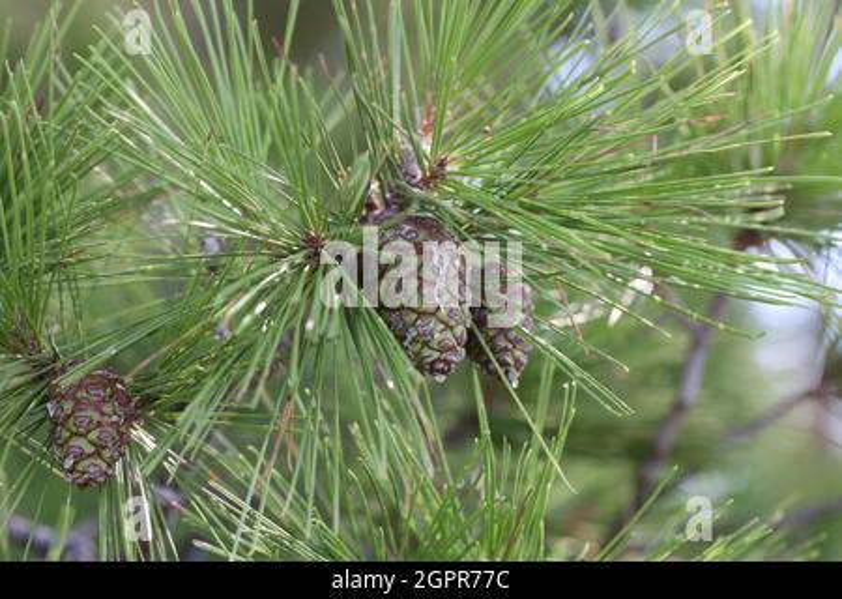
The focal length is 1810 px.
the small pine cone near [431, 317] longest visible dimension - 2.1 inches.
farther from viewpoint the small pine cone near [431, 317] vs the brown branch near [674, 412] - The brown branch.
